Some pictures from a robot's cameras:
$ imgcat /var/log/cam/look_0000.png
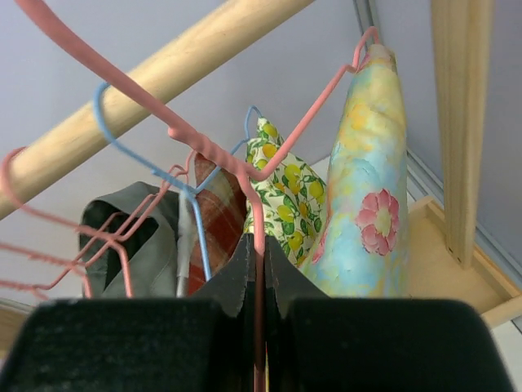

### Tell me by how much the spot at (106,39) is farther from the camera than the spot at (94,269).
11.3 cm

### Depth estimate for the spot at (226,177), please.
44.4 cm

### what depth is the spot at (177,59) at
18.7 cm

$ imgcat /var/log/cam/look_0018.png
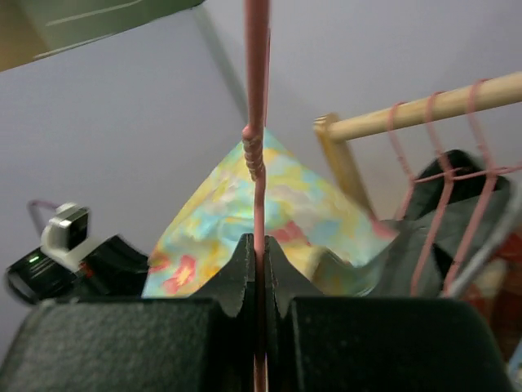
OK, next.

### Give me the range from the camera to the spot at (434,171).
49.7 cm

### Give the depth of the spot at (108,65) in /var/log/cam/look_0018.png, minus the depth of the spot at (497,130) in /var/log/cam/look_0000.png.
42.6 cm

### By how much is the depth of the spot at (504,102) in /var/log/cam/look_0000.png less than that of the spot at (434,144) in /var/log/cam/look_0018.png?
41.6 cm

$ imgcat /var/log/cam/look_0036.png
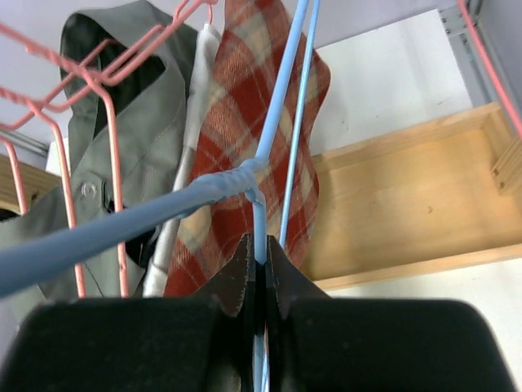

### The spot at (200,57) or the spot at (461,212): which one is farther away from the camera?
the spot at (461,212)

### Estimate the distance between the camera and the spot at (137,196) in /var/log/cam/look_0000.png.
39.9 cm

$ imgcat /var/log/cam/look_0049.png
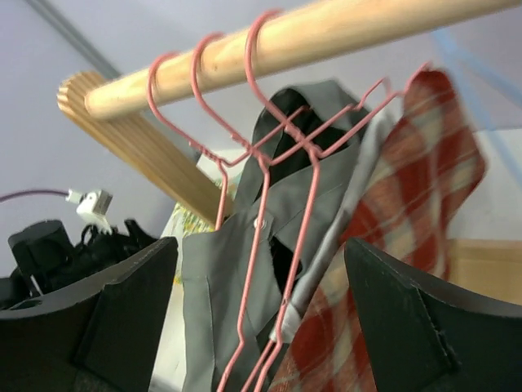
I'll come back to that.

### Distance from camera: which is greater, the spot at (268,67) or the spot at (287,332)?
the spot at (287,332)

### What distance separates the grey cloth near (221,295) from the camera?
28.7 cm

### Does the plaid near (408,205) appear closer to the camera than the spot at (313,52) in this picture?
no

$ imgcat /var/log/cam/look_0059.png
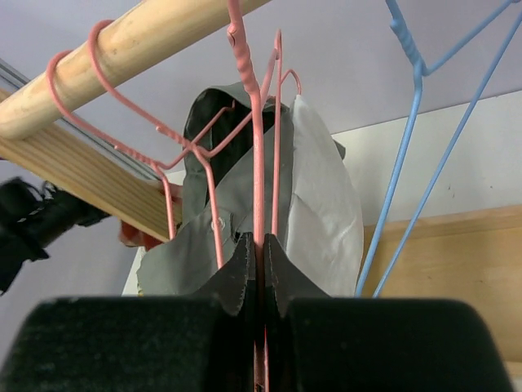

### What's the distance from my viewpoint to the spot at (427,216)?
59.6 cm

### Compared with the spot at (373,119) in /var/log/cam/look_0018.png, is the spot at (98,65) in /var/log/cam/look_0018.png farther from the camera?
yes

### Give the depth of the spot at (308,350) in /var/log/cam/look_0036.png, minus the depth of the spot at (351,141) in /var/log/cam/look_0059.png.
-74.1 cm

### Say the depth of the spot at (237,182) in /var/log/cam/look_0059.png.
29.7 cm

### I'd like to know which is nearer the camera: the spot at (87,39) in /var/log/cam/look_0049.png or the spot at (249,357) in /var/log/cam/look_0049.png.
the spot at (249,357) in /var/log/cam/look_0049.png

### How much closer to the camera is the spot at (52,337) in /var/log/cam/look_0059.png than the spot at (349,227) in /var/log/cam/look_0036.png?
53.7 cm

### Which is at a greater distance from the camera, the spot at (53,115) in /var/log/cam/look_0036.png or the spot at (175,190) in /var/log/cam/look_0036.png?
the spot at (53,115) in /var/log/cam/look_0036.png

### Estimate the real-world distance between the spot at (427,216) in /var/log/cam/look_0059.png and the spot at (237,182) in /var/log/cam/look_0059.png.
44.8 cm

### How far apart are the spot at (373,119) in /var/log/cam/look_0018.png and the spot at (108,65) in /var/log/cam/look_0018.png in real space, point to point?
75.2 cm

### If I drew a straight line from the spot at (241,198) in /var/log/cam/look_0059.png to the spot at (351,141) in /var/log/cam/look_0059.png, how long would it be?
55.2 cm

